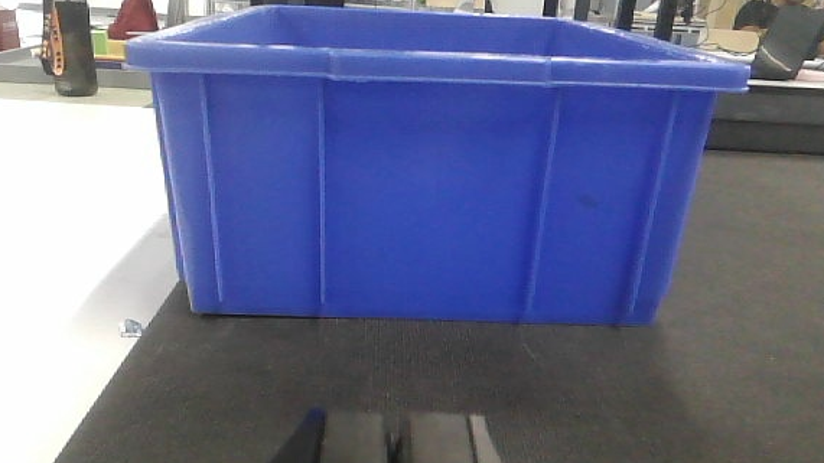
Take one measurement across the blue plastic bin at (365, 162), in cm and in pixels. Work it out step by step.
Physical size ≈ 32.2 cm
Edge pixels: (160, 157), (696, 171)
Size in the image = √((696 - 160)² + (171 - 157)²) = 536 px
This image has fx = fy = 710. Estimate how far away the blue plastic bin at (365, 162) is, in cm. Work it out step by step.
Distance from the camera = focal length · physical size / size in the image = 710 · 32.2 / 536 = 42.7 cm
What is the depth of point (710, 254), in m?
0.62
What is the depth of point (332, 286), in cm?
46.2
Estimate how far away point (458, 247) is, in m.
0.45
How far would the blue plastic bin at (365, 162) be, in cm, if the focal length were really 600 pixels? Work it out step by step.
Distance from the camera = focal length · physical size / size in the image = 600 · 32.2 / 536 = 36.0 cm
